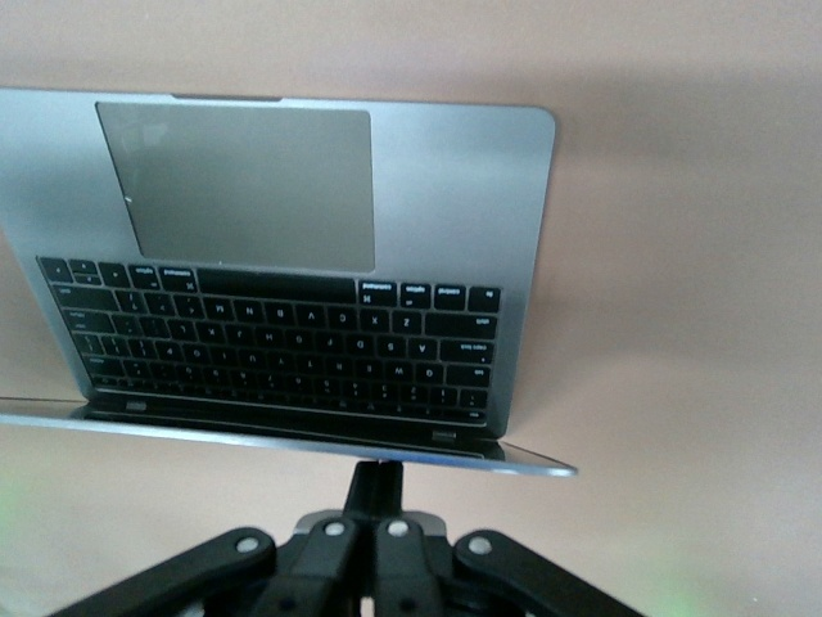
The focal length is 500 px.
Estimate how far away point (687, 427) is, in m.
0.319
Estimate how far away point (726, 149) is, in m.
0.229
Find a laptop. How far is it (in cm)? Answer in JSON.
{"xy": [278, 273], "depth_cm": 28.1}
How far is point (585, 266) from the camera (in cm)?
26.7
